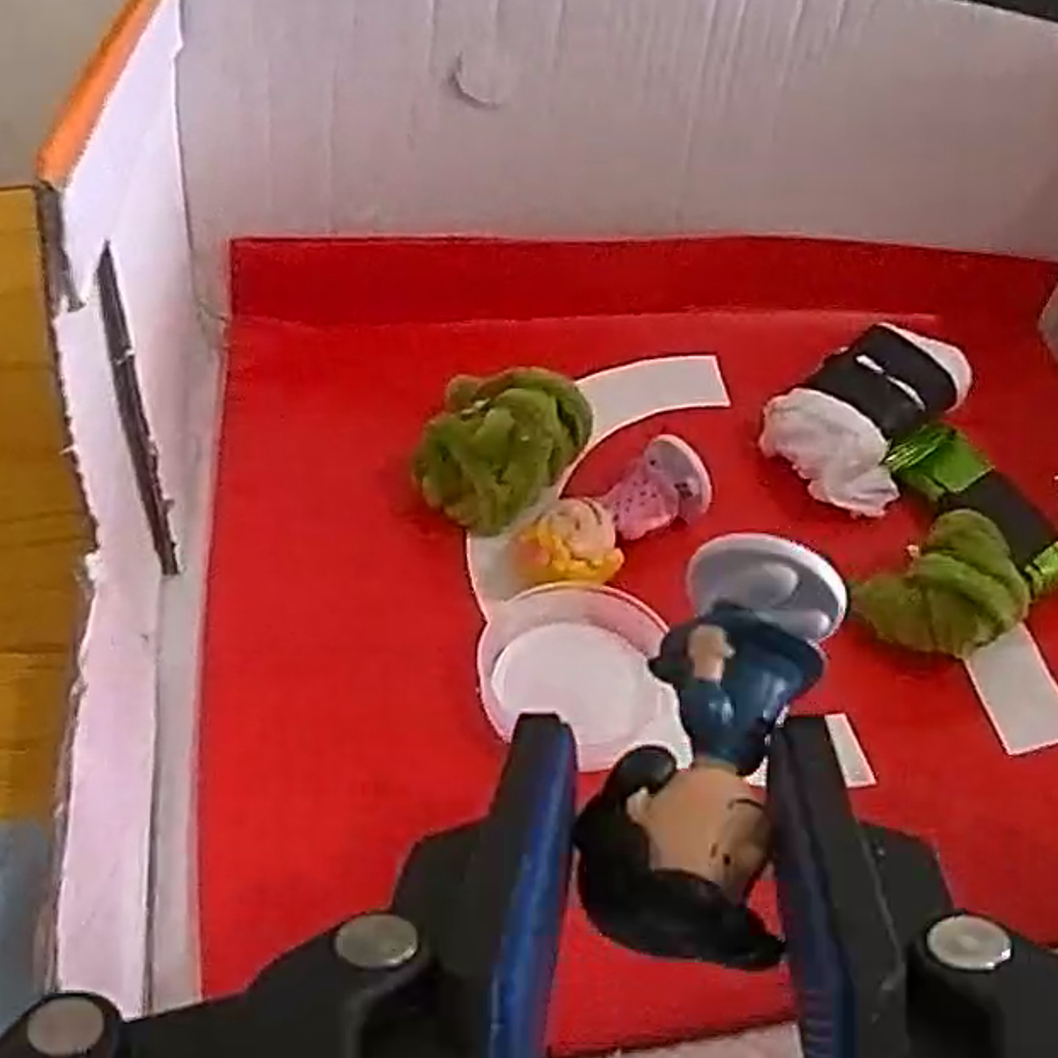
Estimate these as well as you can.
the green fuzzy ball near (511, 433) est. width (centimetres) = 3.1
distance camera to the small figurine near (578, 540) (centimetres) = 22.1
